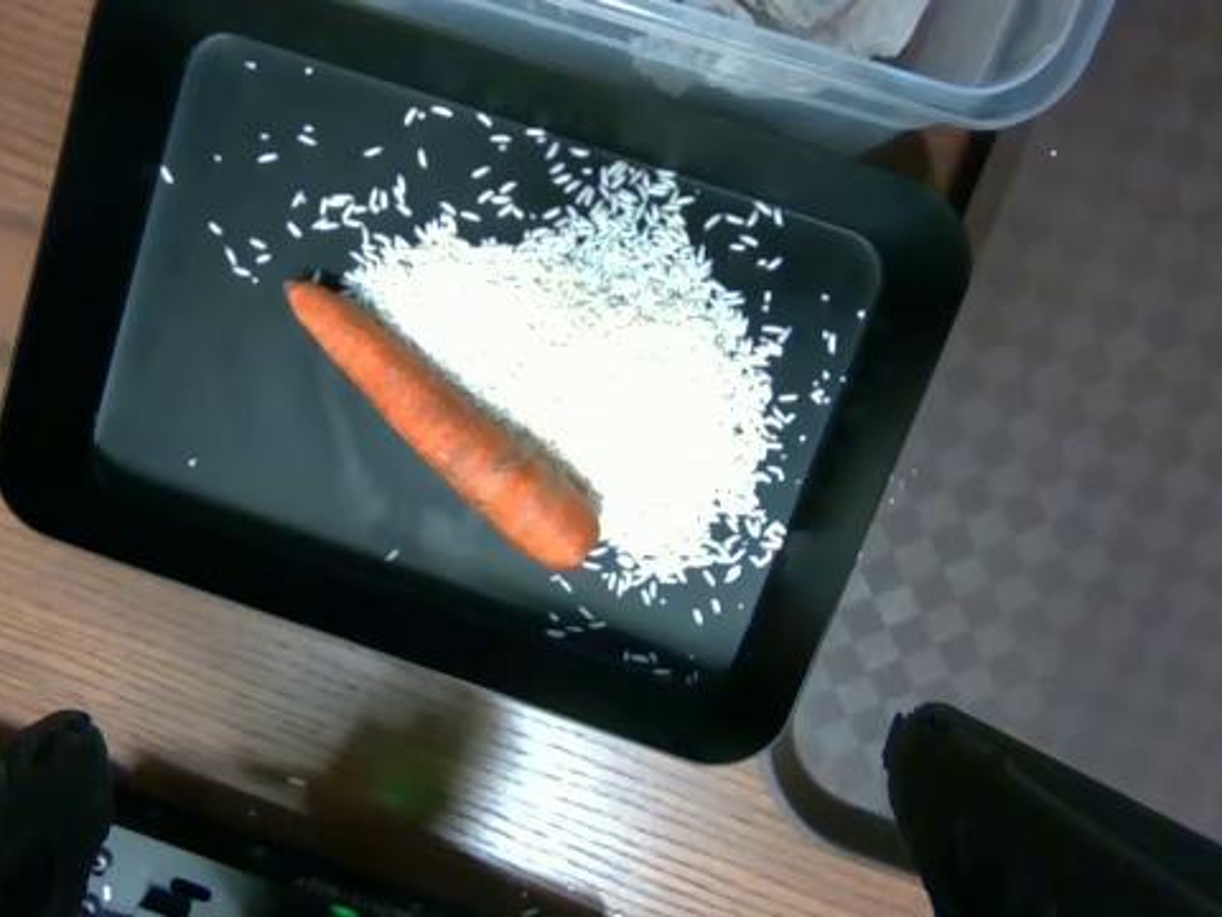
The longest visible dimension of the carrot at <434, 457> is 135 millimeters.
The span of the carrot at <434, 457> from edge to edge is 27 millimeters.
The distance from the camera to the carrot at <434, 457> is 272 millimeters.
The distance between the camera and the black tray at <156, 383> comes out to 299 millimeters.
